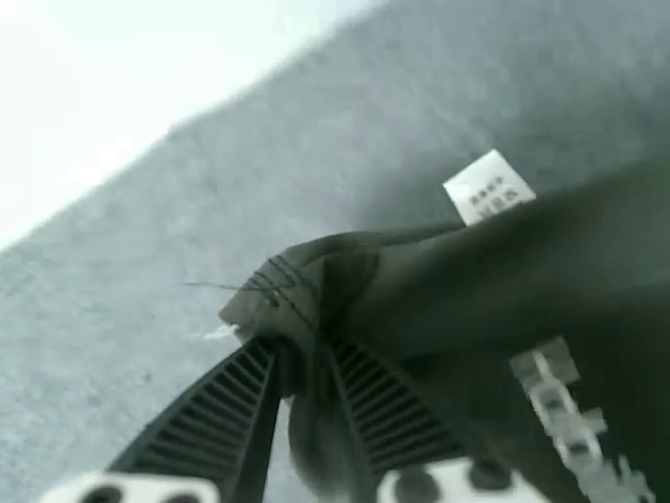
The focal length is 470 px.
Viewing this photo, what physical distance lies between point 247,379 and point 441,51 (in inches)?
7.32

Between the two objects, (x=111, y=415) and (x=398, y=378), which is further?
(x=111, y=415)

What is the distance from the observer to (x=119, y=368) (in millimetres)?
251

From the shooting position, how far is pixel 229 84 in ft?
0.872

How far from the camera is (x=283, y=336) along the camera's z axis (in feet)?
0.409

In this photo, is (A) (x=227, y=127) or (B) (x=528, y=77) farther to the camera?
(A) (x=227, y=127)

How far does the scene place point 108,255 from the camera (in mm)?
274

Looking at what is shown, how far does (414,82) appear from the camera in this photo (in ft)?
0.744

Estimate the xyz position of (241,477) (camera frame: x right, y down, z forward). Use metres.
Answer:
(-0.016, 0.039, 0.082)

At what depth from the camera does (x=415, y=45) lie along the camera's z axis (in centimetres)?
23.2

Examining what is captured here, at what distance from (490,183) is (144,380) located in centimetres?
19.3

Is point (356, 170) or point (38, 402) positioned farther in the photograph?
point (38, 402)

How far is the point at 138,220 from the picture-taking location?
0.272 m

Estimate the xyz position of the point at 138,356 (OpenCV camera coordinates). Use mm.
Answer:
(-102, 54, 248)

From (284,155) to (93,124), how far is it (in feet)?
0.410

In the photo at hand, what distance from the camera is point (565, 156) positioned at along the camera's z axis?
0.192 m

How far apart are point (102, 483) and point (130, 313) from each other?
0.200 metres
